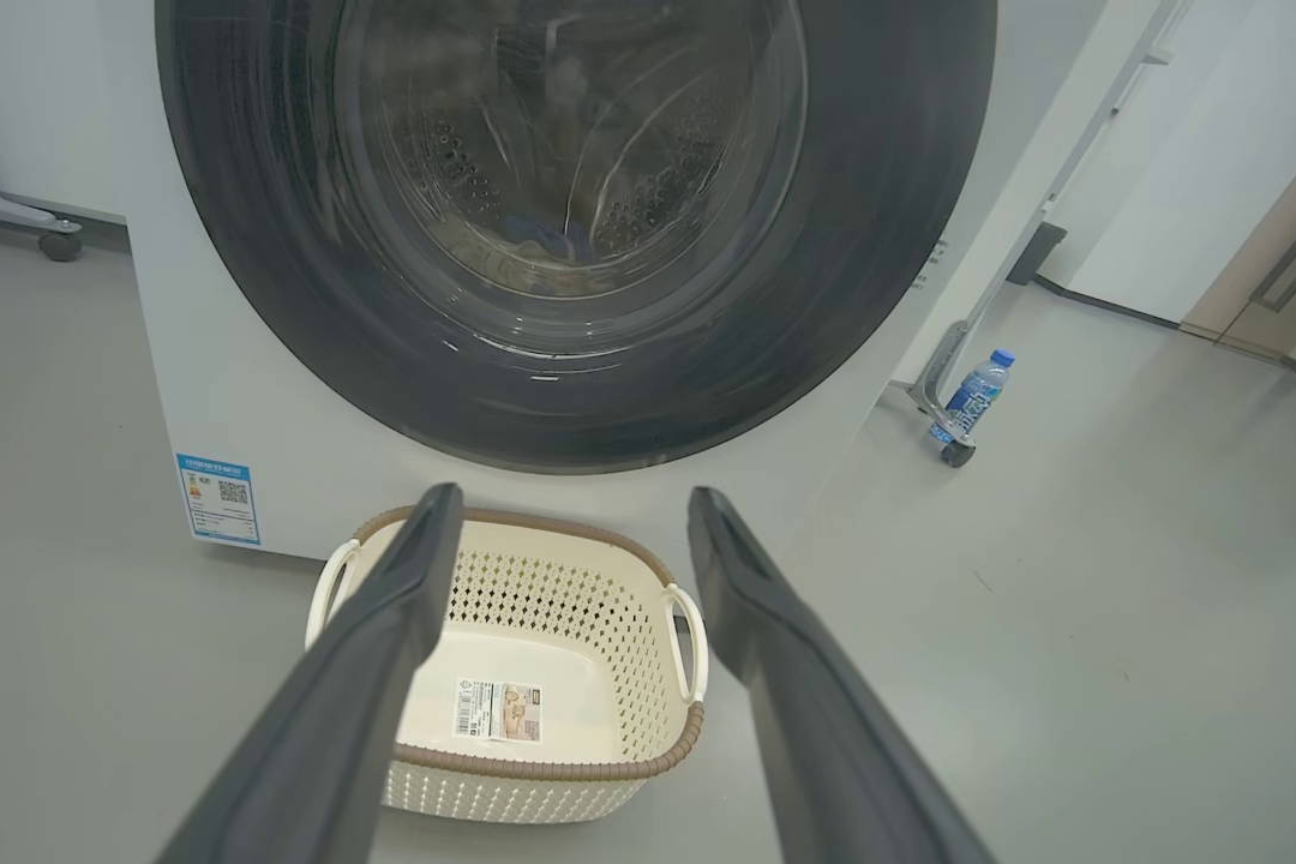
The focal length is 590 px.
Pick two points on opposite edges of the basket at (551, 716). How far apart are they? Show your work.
Physical span: about 23.7 cm
Opposite edges: (529, 822), (592, 528)
Span in pixels = sqrt((592 - 529)^2 + (822 - 528)^2) = 301 px
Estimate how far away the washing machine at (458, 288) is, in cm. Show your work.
Physical span: about 59.0 cm
Opposite edges: (139, 288), (940, 288)
Span in pixels = 940 - 139 = 801 px
Distance from the camera = focal length * physical span / span in pixels = 590 * 59.0 / 801 = 43.5 cm
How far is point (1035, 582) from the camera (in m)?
0.886
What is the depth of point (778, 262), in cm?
40.0
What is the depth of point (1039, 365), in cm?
179.7
